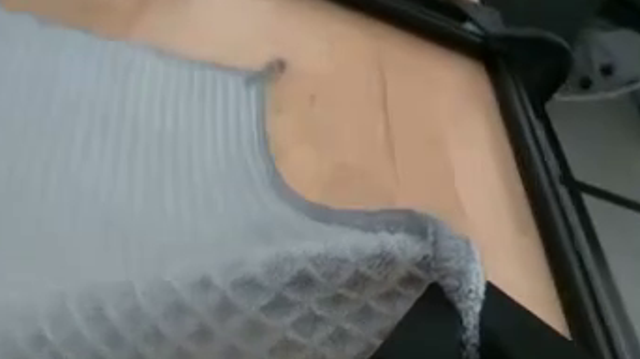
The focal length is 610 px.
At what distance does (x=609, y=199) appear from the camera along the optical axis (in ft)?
7.319

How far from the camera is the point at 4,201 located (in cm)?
25.7

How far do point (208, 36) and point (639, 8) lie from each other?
280.9 cm

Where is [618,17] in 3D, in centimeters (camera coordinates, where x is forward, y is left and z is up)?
(272.0, -140.5, 76.4)

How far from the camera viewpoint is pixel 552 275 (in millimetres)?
397

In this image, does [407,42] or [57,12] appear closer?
[57,12]

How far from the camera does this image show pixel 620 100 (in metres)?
2.944

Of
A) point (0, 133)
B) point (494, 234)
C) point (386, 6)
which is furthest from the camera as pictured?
point (386, 6)

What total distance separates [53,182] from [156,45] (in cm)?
15.5

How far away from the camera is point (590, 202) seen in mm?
2160

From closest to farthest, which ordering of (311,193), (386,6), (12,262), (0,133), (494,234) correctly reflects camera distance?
1. (12,262)
2. (0,133)
3. (311,193)
4. (494,234)
5. (386,6)

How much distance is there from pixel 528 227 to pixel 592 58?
2913 millimetres

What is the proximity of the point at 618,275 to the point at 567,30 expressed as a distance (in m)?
0.826

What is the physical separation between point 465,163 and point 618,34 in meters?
3.124

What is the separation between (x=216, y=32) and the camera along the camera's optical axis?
1.441 ft

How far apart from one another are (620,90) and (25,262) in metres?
3.123

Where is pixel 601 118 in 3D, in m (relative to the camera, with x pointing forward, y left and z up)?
(2.698, -1.317, 0.286)

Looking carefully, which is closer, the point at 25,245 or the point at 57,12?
the point at 25,245

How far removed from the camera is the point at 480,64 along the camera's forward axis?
576 mm

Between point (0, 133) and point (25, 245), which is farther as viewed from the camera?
point (0, 133)

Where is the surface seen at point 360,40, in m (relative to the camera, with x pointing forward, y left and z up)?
(0.513, -0.035, 0.116)

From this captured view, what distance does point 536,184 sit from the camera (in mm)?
446

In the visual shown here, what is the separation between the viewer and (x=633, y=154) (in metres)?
2.590
